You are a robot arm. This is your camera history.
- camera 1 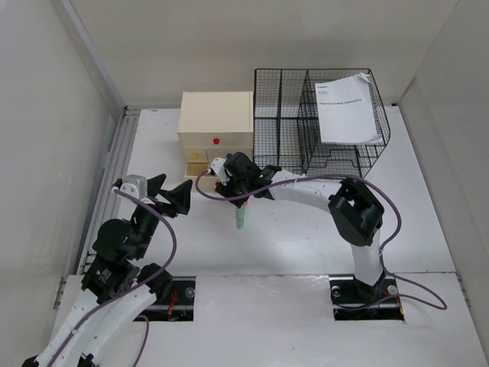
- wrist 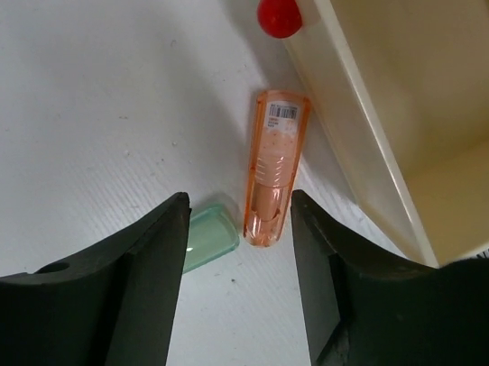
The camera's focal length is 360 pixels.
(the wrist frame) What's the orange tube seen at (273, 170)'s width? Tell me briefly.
I'd put it at 25mm.
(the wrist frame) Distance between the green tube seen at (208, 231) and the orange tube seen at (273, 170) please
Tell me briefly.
roughly 46mm
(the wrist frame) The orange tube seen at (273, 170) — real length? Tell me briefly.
Approximately 85mm.
